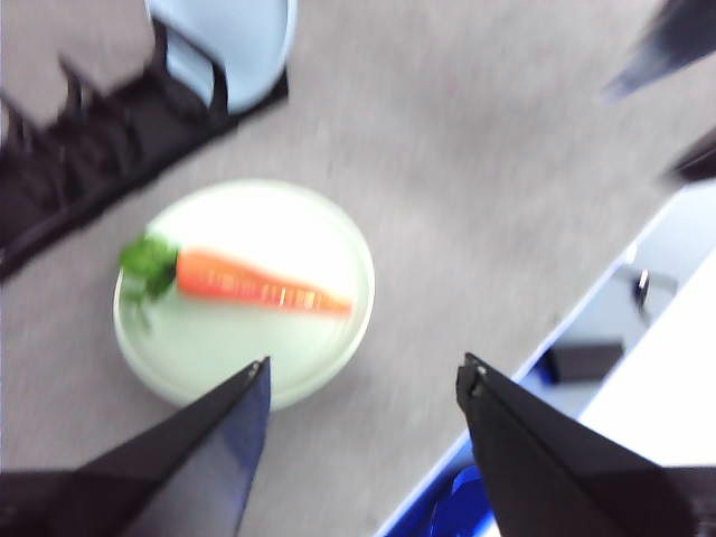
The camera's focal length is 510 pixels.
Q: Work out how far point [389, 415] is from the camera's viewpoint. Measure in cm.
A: Point [389, 415] sits 38.3 cm from the camera.
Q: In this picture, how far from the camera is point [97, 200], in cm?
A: The z-distance from the camera to point [97, 200] is 44.4 cm.
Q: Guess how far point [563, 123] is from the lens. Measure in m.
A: Relative to the camera, point [563, 123] sits at a depth of 0.538 m.
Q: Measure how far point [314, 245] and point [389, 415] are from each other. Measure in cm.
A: The estimated distance from point [389, 415] to point [314, 245] is 16.0 cm.
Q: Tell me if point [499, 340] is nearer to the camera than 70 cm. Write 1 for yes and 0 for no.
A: 1
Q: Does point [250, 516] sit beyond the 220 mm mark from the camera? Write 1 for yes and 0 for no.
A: 1
